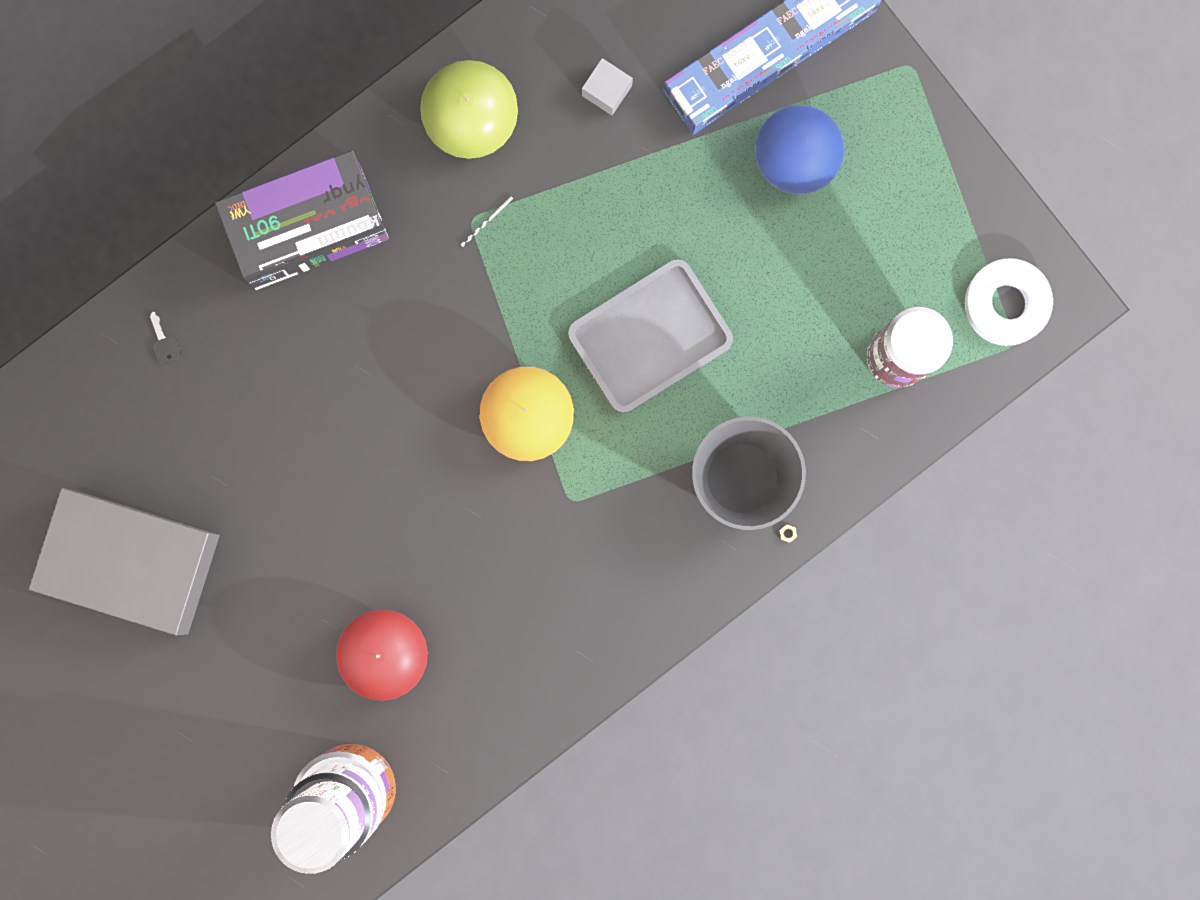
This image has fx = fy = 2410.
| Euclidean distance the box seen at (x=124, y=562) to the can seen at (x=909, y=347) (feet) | 2 |
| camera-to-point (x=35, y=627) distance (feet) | 7 |
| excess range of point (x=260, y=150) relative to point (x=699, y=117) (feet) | 2 |
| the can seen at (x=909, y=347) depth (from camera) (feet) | 6 |
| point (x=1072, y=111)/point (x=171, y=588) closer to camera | point (x=171, y=588) |
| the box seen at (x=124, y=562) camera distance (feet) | 6 |
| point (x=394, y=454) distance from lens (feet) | 7 |
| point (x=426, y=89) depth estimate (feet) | 7 |
